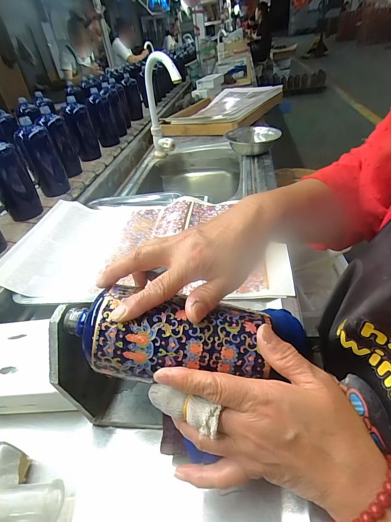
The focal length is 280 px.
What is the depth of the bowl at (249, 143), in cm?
86.2
